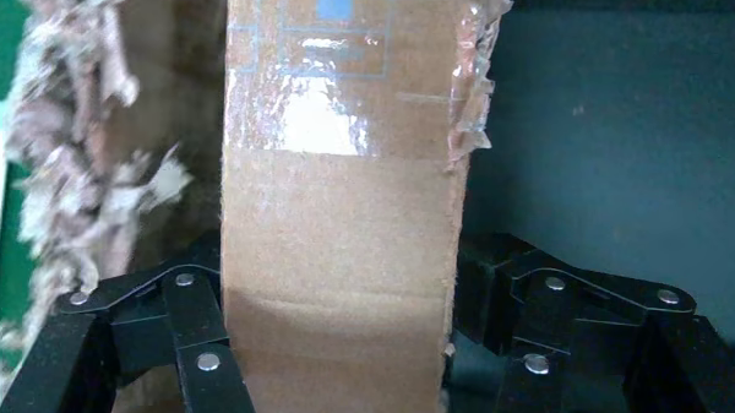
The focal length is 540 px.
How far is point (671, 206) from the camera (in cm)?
25.6
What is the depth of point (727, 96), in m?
0.25
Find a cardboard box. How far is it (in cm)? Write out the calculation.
Location: (365, 6)
Opposite edges: (223, 166), (465, 173)
Apparent size = sqrt((465 - 223)^2 + (173 - 166)^2) = 242 px
True size ≈ 5.2 cm
Distance = focal length * true size / apparent size = 540 * 5.2 / 242 = 11.6 cm
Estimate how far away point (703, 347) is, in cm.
9.8
